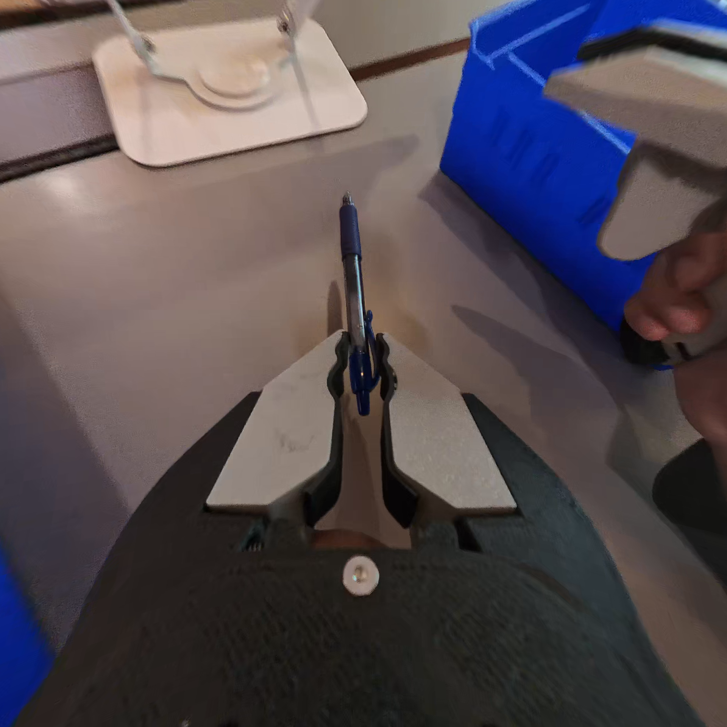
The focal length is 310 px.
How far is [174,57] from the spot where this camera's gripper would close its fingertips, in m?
0.363

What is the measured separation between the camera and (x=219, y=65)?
290mm

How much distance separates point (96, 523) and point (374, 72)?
46.4 centimetres

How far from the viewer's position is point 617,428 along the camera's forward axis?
0.769 ft

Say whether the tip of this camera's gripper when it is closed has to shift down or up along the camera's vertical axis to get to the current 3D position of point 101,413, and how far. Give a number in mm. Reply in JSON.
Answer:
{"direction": "down", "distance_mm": 47}

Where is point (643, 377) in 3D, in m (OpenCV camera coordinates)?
(0.230, 0.012, 0.251)

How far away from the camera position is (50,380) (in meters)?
0.201

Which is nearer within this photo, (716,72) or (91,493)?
(716,72)

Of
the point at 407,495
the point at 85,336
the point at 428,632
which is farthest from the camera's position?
the point at 85,336

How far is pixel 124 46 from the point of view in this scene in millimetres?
293

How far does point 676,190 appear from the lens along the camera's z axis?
0.356 ft

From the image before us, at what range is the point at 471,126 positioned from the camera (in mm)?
242

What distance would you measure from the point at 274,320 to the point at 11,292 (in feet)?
0.600

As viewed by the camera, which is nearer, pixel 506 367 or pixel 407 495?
pixel 407 495

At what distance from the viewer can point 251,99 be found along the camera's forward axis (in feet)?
0.937

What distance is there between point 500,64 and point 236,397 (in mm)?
280

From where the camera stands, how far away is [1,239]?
227 millimetres

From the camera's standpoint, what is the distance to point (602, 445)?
22.9 cm

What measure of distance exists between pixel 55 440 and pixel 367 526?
0.203 m

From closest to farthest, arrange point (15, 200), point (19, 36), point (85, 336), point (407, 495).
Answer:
point (407, 495), point (85, 336), point (15, 200), point (19, 36)

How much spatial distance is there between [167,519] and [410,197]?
0.298 m

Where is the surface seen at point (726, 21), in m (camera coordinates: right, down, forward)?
(0.286, -0.270, 0.240)

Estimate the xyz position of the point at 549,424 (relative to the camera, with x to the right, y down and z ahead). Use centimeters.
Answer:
(14.0, 4.6, 23.0)

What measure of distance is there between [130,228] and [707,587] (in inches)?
19.37

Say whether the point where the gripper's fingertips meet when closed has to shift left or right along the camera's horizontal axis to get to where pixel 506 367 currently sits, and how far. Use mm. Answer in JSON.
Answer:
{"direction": "right", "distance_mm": 113}

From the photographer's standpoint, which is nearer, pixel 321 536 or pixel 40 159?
pixel 321 536

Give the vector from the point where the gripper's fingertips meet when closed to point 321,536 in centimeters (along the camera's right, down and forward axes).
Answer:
(-2.6, 12.2, 3.7)
